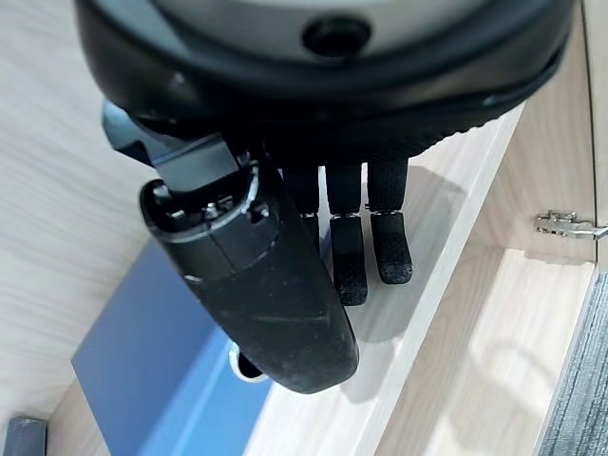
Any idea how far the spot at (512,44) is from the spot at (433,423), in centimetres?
47.8 centimetres
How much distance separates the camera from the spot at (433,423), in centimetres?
39.6 centimetres
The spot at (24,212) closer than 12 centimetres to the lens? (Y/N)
N
